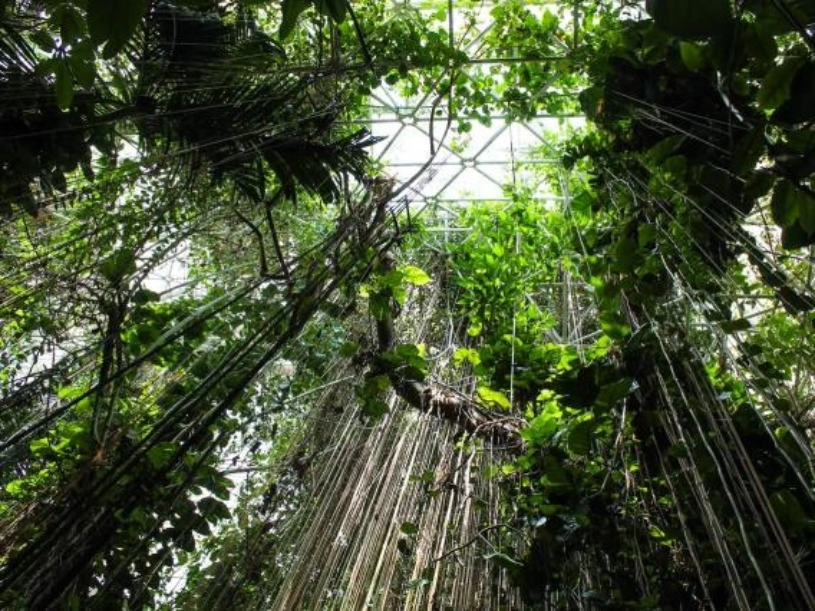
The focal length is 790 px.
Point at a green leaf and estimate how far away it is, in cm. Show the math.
Location: (778, 83)
Edges: (762, 108), (795, 58)
Span in pixels = sqrt((795 - 762)^2 + (108 - 58)^2) = 60 px
Actual span ≈ 18.0 cm
Distance from the camera = focal length * actual span / span in pixels = 790 * 18.0 / 60 = 237.0 cm
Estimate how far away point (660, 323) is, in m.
3.447
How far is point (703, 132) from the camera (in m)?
3.410
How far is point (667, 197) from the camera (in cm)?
354.5
